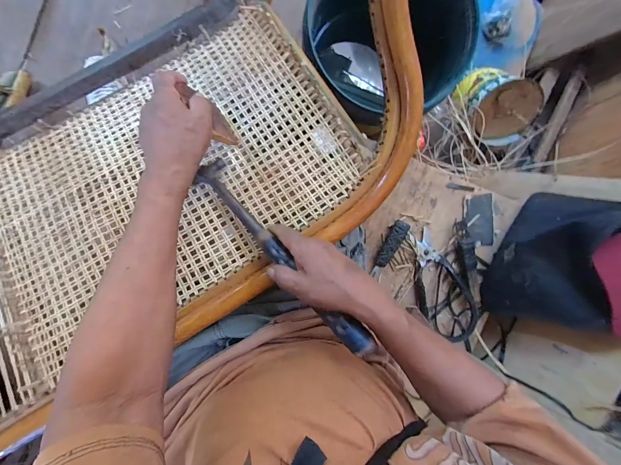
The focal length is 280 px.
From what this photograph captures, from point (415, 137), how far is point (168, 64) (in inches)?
15.77

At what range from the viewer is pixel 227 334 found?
0.377 meters

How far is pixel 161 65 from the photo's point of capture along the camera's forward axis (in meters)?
0.450

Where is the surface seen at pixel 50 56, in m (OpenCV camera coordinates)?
(-0.631, -0.428, 0.686)

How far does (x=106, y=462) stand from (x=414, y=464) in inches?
9.03

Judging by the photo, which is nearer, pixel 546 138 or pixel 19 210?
pixel 19 210

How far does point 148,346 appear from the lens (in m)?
0.249

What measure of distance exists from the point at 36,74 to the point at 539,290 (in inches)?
45.51

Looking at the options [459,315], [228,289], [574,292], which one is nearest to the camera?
[228,289]

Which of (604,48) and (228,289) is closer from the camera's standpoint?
(228,289)

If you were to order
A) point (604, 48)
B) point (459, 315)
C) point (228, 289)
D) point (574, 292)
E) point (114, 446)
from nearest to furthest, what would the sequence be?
1. point (114, 446)
2. point (228, 289)
3. point (574, 292)
4. point (459, 315)
5. point (604, 48)

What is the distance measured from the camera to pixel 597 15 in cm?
78.8

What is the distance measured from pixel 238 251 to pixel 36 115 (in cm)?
38.8

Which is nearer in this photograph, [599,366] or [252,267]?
[252,267]

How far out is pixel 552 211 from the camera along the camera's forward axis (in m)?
0.480

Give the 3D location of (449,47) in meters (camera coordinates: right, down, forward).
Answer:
(0.259, -0.345, 0.527)

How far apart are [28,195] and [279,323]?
1.354 feet

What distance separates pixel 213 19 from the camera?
0.454 meters

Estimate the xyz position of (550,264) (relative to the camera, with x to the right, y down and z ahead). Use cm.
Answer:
(36.9, 5.0, 43.4)

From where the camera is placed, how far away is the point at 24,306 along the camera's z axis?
14.67 inches

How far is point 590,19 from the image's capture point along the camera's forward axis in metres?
0.803

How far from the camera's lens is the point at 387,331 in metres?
0.284

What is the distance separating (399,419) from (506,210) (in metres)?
0.437
